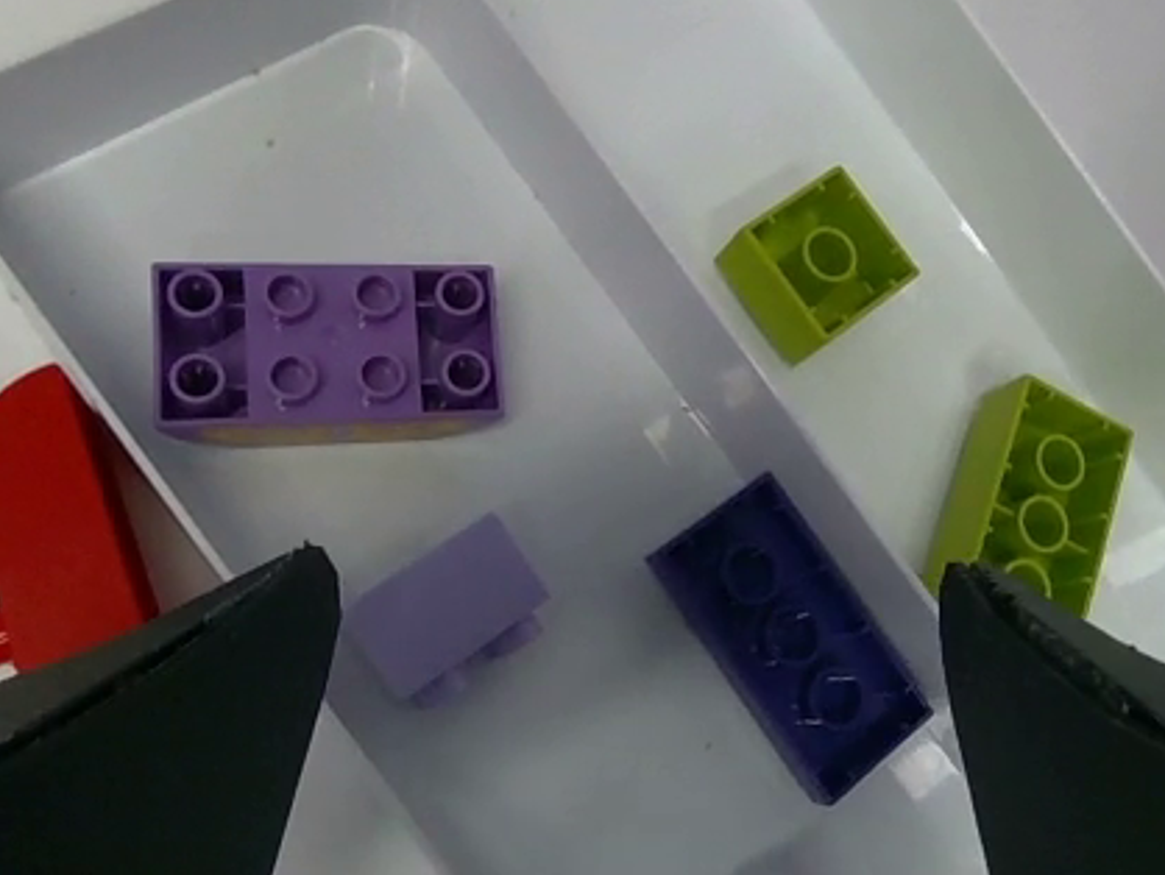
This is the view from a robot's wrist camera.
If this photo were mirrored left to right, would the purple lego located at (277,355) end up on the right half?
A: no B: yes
B: yes
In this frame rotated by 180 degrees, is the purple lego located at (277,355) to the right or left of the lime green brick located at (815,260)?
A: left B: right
B: right
